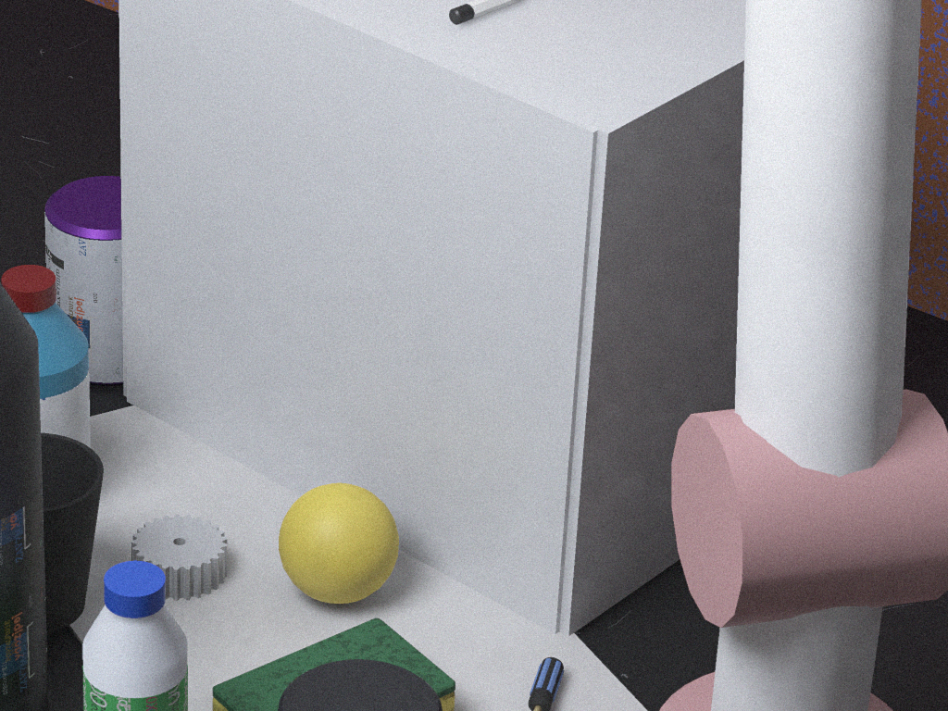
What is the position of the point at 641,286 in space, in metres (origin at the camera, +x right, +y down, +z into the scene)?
(0.088, -0.036, 1.712)

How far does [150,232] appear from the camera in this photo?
189.6cm

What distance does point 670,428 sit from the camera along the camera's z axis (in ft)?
5.891

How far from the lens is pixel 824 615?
158.1 cm

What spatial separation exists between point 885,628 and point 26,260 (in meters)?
0.634

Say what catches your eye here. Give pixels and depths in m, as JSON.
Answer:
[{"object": "screwdriver", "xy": [545, 684], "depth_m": 1.738}, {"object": "ball", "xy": [338, 542], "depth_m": 1.770}]

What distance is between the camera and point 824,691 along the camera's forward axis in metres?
1.607

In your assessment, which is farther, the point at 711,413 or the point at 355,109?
the point at 355,109

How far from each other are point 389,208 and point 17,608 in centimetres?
29.9

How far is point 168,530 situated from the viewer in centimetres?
182.6

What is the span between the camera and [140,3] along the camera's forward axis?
5.979ft

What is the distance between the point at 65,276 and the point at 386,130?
30.8cm

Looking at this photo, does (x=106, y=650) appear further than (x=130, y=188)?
No

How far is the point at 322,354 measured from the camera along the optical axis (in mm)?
1836

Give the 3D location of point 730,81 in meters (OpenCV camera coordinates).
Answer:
(0.134, -0.143, 1.703)

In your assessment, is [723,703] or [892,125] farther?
[723,703]

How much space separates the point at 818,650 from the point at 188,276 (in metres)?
0.485

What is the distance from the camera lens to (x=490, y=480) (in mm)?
1783
